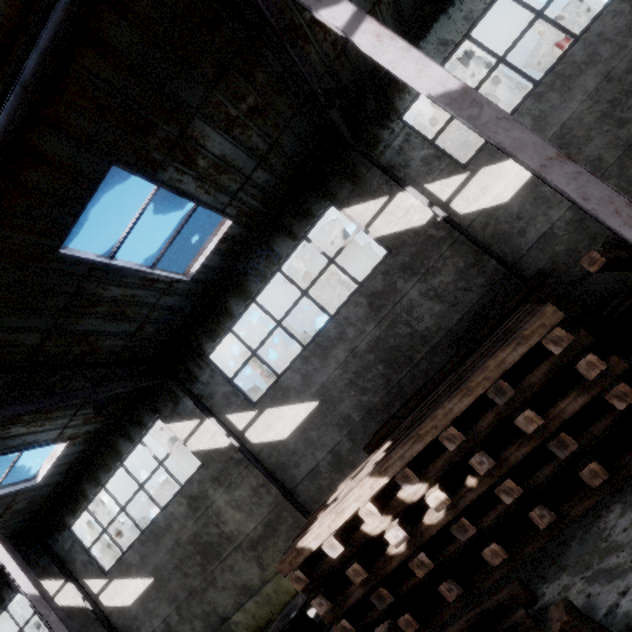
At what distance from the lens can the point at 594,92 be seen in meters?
12.3

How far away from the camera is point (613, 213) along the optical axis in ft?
15.9

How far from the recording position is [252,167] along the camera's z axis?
38.6 feet

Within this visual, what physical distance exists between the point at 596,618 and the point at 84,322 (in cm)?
1005

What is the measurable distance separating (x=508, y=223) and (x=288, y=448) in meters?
7.80

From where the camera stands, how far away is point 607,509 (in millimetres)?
6272

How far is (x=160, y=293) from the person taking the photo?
12.4m

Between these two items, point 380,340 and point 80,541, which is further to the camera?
point 80,541

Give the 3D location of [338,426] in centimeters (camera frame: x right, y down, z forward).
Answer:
(52, 298, 1363)

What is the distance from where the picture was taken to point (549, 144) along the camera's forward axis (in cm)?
495

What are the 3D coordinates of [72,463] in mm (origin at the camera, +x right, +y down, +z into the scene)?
(-7810, 4744, 15195)

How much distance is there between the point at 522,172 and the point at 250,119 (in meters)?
6.30

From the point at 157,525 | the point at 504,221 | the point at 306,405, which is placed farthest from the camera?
the point at 157,525

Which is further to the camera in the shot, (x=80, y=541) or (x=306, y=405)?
(x=80, y=541)

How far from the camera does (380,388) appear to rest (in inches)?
526

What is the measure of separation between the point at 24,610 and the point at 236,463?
38.1 m

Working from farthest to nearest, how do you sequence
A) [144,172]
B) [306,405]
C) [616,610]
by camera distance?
[306,405] → [144,172] → [616,610]

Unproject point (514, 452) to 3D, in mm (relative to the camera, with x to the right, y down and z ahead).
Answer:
(2458, 1758, 6804)

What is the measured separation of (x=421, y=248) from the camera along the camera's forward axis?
13108 mm

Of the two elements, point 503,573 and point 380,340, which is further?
point 380,340

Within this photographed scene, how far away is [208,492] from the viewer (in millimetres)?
14575

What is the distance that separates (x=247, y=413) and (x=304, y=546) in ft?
23.2

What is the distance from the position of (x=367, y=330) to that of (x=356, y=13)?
347 inches
